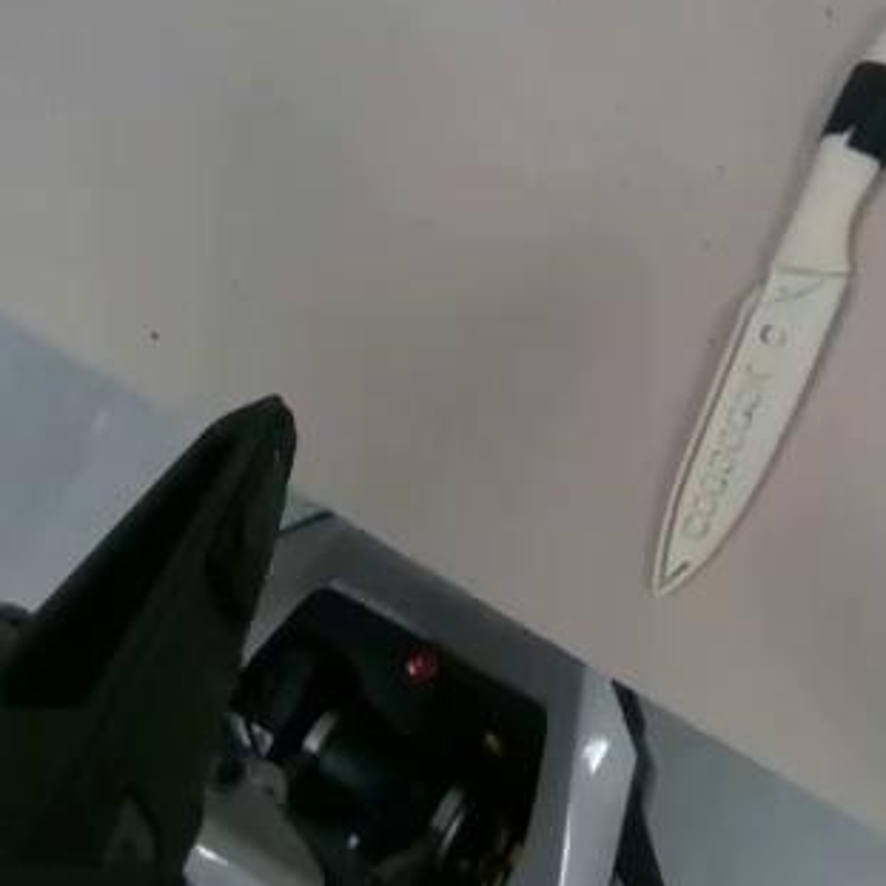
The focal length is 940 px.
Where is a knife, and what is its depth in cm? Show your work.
Position in the image: (784, 320)
Edge pixels: (767, 282), (836, 310)
Apparent size = sqrt((836 - 767)**2 + (310 - 282)**2) = 74 px
Physical size ~ 2.1 cm
Distance = focal length * physical size / apparent size = 940 * 2.1 / 74 = 26.7 cm
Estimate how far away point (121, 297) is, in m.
0.322
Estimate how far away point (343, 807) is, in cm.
95.3
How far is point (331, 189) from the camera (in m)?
0.304
